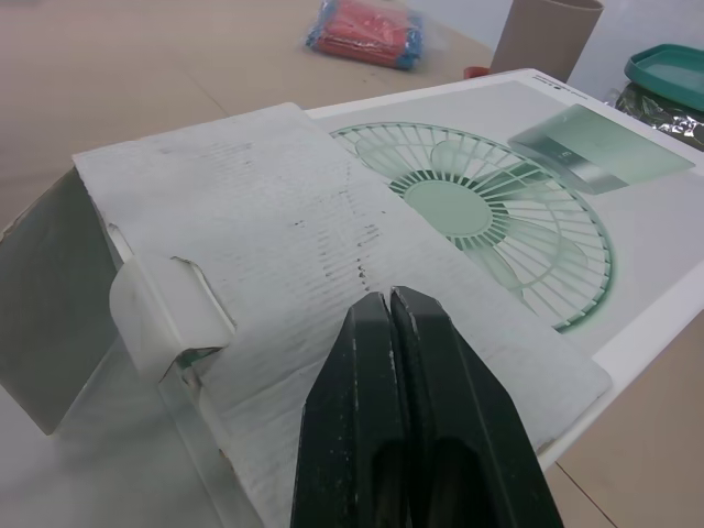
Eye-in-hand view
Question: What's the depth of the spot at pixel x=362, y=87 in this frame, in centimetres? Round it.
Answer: 41 centimetres

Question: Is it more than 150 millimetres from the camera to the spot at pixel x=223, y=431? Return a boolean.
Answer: False

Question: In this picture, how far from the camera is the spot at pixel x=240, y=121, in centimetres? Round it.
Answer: 15 centimetres

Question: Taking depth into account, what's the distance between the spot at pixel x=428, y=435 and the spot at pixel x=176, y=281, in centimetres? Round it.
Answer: 7 centimetres

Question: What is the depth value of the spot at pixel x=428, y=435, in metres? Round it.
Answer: 0.06 metres

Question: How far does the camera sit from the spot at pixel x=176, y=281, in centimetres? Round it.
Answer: 10 centimetres

